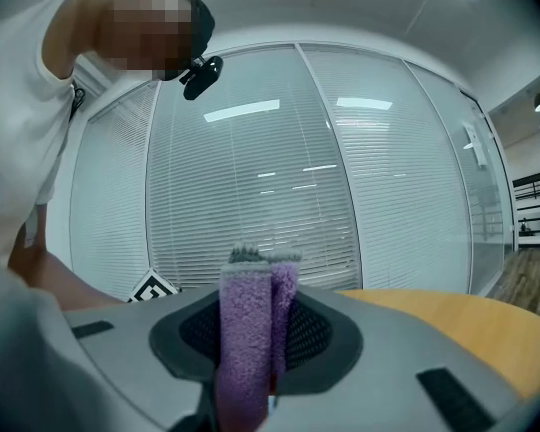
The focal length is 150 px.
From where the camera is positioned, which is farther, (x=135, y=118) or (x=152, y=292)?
(x=135, y=118)

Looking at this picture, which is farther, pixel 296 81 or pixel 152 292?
pixel 296 81

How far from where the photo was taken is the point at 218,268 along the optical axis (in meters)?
0.683

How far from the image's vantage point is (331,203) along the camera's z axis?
2.257 ft

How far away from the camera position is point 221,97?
740 mm

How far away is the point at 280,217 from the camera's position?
2.266ft

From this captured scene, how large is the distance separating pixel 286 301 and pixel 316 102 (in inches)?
38.49

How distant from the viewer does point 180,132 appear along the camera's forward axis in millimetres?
733

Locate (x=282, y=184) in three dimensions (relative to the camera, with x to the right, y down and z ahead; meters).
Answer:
(0.059, -0.148, 0.699)

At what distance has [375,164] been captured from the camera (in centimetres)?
68.2

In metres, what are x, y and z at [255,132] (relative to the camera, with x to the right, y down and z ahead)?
(-0.072, -0.435, 0.719)

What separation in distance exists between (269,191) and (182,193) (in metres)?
0.456

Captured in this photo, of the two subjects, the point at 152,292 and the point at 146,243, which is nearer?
the point at 152,292

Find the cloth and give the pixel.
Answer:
(244, 349)

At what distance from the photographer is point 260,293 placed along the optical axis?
0.071m

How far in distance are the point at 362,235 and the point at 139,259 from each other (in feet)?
3.932

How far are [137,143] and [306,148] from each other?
42.30 inches

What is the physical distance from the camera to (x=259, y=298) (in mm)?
70
